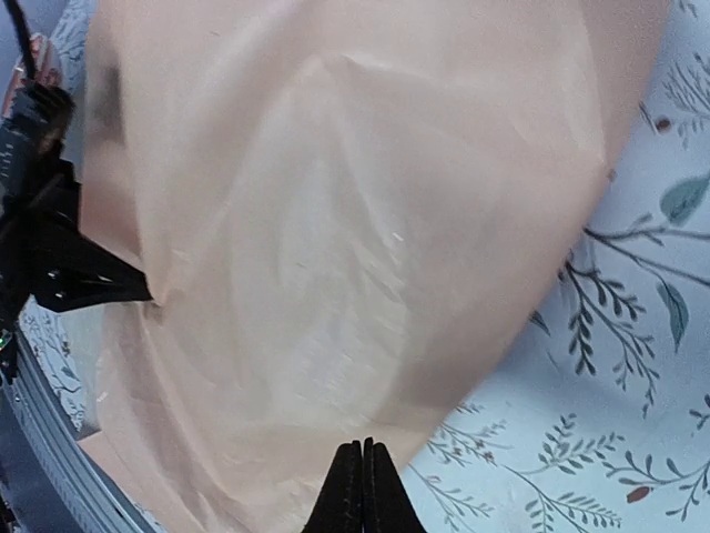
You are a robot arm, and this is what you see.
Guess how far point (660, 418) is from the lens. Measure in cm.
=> 10.7cm
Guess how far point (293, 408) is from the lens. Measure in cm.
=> 15.5cm
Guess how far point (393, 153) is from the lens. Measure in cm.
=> 14.0cm
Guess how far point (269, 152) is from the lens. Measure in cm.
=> 16.2cm
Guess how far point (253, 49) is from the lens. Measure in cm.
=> 14.4cm
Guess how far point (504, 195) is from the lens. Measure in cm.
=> 12.5cm
